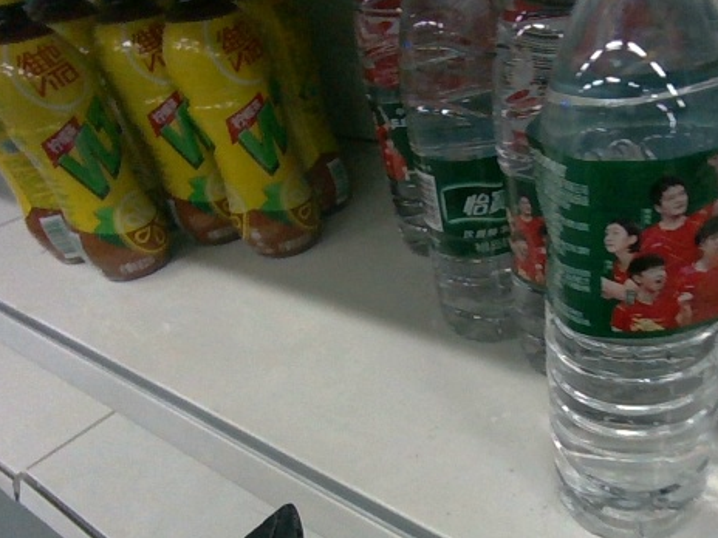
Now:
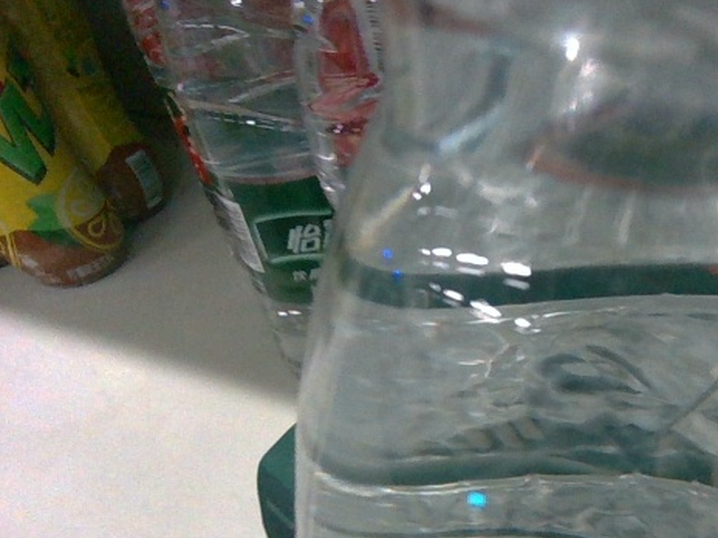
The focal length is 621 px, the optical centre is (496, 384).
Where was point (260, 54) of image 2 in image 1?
[467, 67]
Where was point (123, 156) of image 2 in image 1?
[325, 161]
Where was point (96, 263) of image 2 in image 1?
[299, 240]
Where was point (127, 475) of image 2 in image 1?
[322, 384]
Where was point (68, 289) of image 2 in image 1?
[276, 259]
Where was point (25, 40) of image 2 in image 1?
[278, 73]
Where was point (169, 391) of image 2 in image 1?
[352, 332]
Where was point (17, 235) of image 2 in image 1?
[251, 213]
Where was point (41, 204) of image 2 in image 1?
[271, 190]
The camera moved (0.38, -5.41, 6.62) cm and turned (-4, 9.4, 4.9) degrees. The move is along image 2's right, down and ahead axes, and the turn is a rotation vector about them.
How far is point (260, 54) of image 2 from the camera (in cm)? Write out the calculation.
Same point in image 1: (467, 67)
Lens distortion: small
With the camera's turn undone = (467, 67) rotated by (4, -9.4, -4.9) degrees = (329, 9)
Shift in x = 329 - 260 = 69 px
Pixels from centre = 329 - 496 = -167 px
Depth = (focal length × move right - pixels from centre × move ahead) / shift = (621 × 0.38 - (-167) × 6.62) / 69 = (235.98 - (-1105.54)) / 69 = 1341.52 / 69 = 19.4 cm
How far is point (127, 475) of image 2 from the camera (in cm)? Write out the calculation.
Same point in image 1: (322, 384)
Lens distortion: small
With the camera's turn undone = (322, 384) rotated by (4, -9.4, -4.9) degrees = (204, 360)
Shift in y = 360 - 475 = -115 px
Pixels from centre = 360 - 384 = -24 px
Depth = (focal length × move down - pixels from centre × move ahead) / shift = (621 × (-5.41) - (-24) × 6.62) / (-115) = (-3359.61 - (-158.88)) / (-115) = -3200.73 / (-115) = 27.8 cm
